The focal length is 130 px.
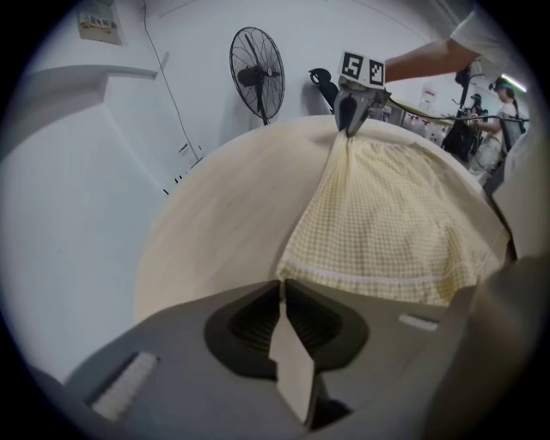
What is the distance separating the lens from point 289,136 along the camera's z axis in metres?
0.390

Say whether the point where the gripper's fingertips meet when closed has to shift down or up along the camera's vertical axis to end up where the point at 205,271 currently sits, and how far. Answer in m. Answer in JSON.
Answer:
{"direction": "down", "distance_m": 0.025}

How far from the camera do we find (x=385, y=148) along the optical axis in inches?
10.37

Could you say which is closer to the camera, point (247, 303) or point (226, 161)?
point (247, 303)

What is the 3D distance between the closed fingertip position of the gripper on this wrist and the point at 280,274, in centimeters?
3.5

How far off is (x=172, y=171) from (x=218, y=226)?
1.008 metres

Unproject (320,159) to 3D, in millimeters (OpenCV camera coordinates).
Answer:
(97, -132, 269)

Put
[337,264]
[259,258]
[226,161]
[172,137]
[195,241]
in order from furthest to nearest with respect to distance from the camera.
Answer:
[172,137]
[226,161]
[195,241]
[259,258]
[337,264]

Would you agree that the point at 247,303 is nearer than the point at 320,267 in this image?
Yes

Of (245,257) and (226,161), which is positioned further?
(226,161)

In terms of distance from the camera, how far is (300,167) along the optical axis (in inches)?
10.48

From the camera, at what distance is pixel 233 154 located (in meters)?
0.385

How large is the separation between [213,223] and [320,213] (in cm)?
18.2

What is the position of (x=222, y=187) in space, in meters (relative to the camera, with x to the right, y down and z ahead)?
(-0.128, -0.070, 0.281)

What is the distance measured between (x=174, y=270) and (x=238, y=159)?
1.043 ft

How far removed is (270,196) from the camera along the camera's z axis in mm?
229

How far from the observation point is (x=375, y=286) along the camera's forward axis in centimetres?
11.8

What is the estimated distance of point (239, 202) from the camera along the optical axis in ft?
0.779

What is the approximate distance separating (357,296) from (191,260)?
22.4cm

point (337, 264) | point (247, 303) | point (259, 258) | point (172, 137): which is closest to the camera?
point (247, 303)

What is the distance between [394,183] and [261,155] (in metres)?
0.319

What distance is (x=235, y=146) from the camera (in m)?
0.426

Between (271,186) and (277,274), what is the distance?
16.4 centimetres

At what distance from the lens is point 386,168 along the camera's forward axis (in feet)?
0.702

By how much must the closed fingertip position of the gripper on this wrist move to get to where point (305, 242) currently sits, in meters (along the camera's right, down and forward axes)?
(0.026, -0.023, 0.046)

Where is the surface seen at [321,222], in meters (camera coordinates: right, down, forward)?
(0.061, 0.006, 0.174)

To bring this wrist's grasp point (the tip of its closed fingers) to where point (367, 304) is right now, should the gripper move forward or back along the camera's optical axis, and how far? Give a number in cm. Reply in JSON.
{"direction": "back", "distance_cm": 5.3}
